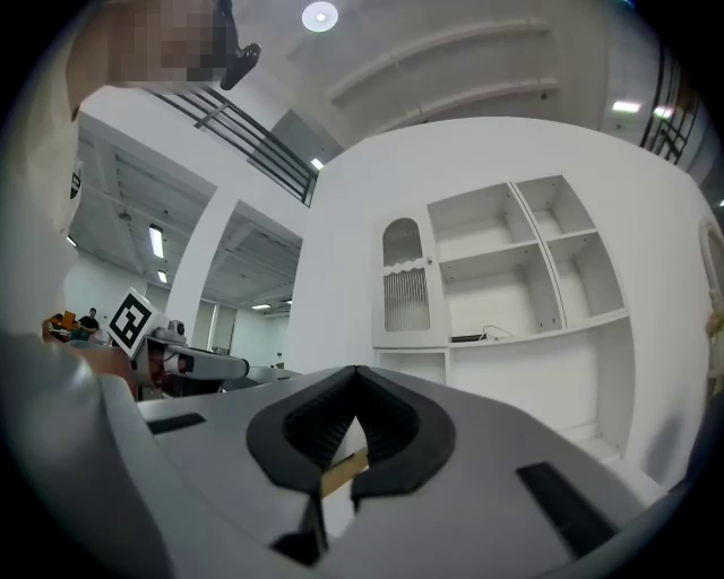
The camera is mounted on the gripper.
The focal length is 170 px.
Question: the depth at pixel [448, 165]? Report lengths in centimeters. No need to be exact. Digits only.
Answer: 104

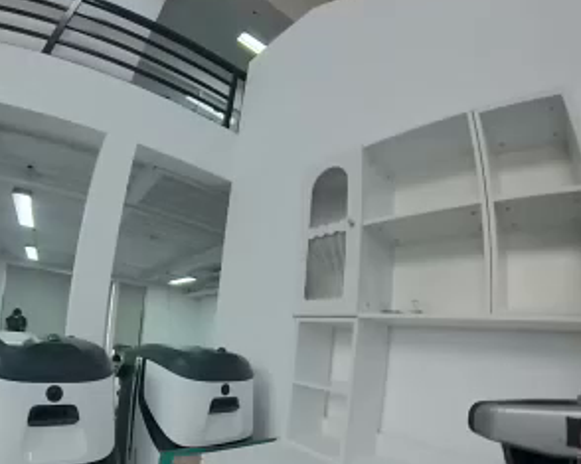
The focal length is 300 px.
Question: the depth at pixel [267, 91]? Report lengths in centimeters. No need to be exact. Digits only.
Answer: 253

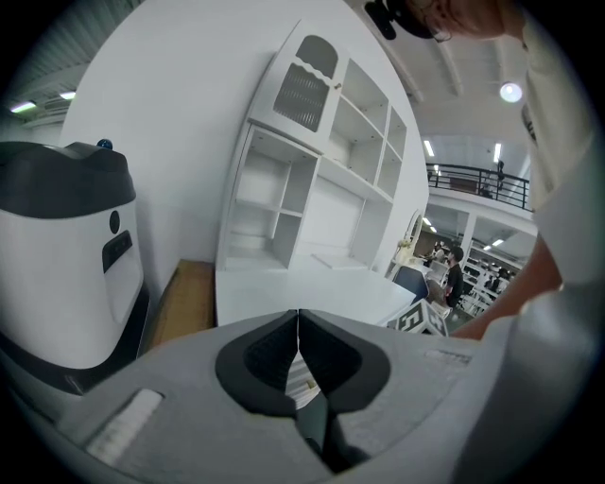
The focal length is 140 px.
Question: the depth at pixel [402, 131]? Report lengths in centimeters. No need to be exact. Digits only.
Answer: 80

